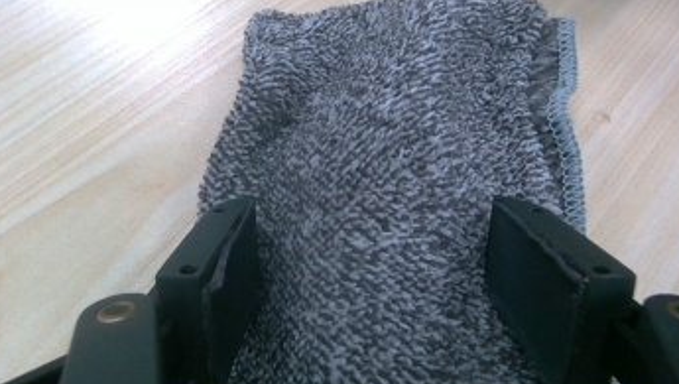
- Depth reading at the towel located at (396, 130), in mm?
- 99 mm
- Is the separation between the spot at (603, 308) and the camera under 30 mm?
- no
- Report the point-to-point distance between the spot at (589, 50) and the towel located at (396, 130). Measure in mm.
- 111 mm
